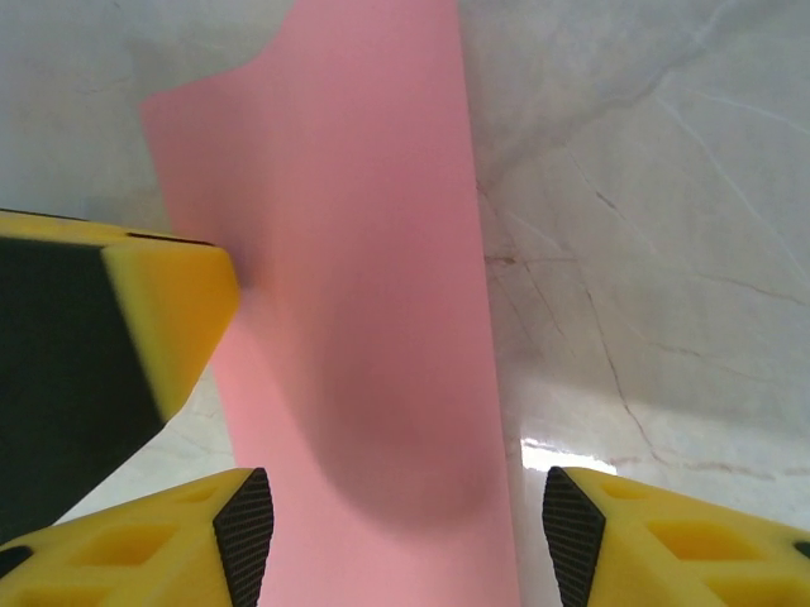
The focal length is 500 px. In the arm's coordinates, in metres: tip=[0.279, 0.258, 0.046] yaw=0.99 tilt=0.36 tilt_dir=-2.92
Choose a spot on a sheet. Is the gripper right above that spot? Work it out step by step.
Sheet: pixel (367, 252)
Going straight down, the gripper lands at: (442, 414)
Gap right in the picture ≈ -0.018 m
Gap up in the picture ≈ 0.041 m
Picture right, in the arm's axes = (cos(yaw), sin(yaw)) = (cos(0.99), sin(0.99)) = (0.549, 0.836)
Picture up, in the arm's axes = (-sin(yaw), cos(yaw)) = (-0.836, 0.549)
Move = gap right × picture right + gap up × picture up = -0.018 × (0.549, 0.836) + 0.041 × (-0.836, 0.549) = (-0.044, 0.007) m
Goal = tip + move = (0.279, 0.258) + (-0.044, 0.007) = (0.235, 0.265) m
Length of the move = √((-0.044)² + 0.007²) = 0.045 m
Lined up (within 0.02 m)? 0.045 ≥ 0.02, so no
